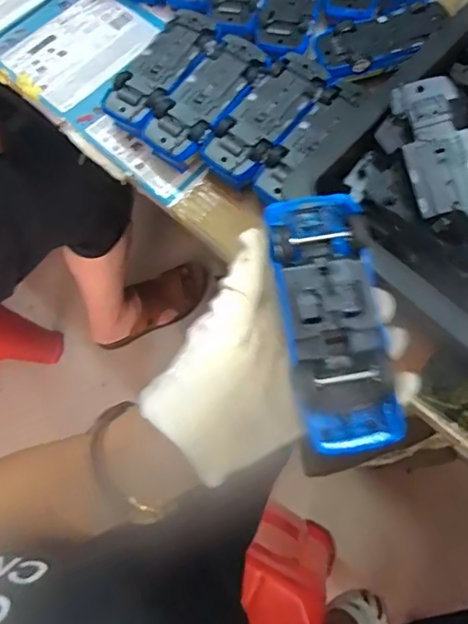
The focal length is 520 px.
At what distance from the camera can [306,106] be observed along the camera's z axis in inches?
16.12

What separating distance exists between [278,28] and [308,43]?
0.03m

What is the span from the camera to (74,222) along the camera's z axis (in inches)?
28.84

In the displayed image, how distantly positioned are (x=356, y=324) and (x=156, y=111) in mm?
264

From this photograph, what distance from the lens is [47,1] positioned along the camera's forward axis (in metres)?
0.52

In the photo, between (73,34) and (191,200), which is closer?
(191,200)

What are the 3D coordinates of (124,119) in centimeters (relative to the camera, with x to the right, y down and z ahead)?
(-9.6, -17.3, 43.3)

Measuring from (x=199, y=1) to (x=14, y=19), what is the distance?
0.21m

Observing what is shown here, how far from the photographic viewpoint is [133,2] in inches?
19.85

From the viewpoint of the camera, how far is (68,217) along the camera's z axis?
28.31 inches

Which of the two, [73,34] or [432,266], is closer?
[432,266]

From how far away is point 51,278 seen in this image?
121.2 cm

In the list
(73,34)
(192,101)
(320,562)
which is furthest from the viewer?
(320,562)

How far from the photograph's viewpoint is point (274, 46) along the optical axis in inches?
17.11

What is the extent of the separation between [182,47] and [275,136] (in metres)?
0.13

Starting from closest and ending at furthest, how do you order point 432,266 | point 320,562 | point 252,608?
point 432,266, point 252,608, point 320,562

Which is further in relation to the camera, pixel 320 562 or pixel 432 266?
pixel 320 562

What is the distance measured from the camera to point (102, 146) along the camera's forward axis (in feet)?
1.51

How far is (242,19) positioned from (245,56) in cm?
5.7

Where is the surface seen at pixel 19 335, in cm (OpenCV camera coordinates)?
(-40.0, 2.5, 103.2)

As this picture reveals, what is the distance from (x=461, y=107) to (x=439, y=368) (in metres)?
0.20

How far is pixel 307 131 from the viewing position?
0.41 m

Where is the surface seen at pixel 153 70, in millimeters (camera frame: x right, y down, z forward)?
(-72, -220, 433)
